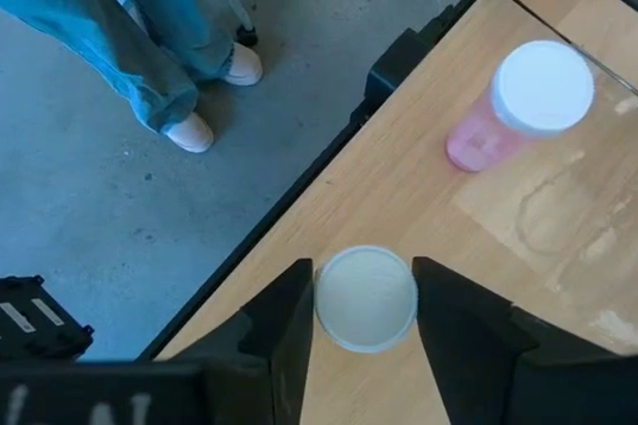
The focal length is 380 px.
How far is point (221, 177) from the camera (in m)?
1.095
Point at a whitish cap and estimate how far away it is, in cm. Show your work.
Pixel: (365, 298)
Opposite edges: (366, 246), (366, 353)
Span in the image = 353 - 246 = 107 px
True span ~ 2.5 cm
Distance = focal length * true span / span in the image = 380 * 2.5 / 107 = 8.9 cm
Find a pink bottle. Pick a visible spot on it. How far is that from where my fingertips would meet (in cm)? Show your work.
Where the fingertips would meet: pixel (367, 271), depth ~ 10.9 cm
Pink bottle: pixel (510, 110), depth ~ 10.0 cm
Ahead = object depth - fingertip depth = 10.0 - 10.9 = -0.9 cm
Right of the fingertips ~ 3.7 cm
Down from the fingertips ~ -4.4 cm
Straight-line distance = sqrt(ahead**2 + right**2 + down**2) = sqrt((-0.9)**2 + 3.7**2 + (-4.4)**2) = 5.8 cm
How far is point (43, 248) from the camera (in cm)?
109.7
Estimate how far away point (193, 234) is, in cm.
107.2
